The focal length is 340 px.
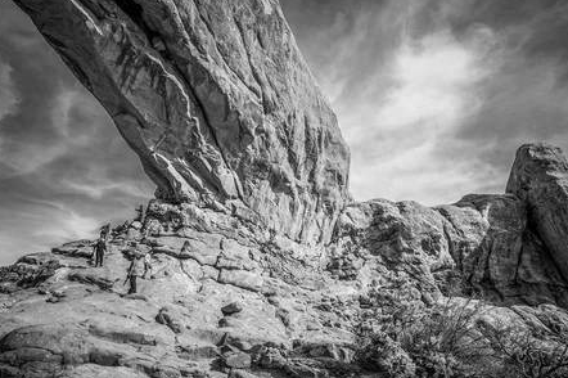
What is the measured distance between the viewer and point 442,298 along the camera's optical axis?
1851 cm

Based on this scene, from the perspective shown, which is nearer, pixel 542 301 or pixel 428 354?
pixel 428 354

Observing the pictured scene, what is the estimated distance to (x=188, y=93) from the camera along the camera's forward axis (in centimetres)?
1612

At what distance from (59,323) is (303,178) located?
1470 centimetres

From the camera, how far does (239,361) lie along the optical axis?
786cm

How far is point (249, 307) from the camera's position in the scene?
12.7 metres

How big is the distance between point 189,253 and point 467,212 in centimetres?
2246

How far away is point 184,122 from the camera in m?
16.4

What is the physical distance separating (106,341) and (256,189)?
453 inches

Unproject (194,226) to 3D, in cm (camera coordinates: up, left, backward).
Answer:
(-186, 428, -1621)

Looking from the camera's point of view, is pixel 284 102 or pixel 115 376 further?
pixel 284 102

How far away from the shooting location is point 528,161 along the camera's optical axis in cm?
2853

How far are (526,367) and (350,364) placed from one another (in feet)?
23.7

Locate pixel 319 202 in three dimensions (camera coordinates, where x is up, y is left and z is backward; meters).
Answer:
(-0.91, -2.23, -21.50)

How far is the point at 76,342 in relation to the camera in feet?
23.5

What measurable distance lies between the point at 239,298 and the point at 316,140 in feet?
38.5

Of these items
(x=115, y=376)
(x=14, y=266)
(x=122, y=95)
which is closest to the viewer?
(x=115, y=376)

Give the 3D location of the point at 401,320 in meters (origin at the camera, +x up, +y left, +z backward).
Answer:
(-3.49, -3.10, -8.77)

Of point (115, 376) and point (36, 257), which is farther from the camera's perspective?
point (36, 257)

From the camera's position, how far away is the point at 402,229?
22.9 metres

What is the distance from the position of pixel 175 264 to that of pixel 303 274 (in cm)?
679

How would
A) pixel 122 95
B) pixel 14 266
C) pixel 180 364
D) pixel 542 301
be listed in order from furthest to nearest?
pixel 542 301
pixel 122 95
pixel 14 266
pixel 180 364

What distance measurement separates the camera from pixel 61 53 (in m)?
14.5
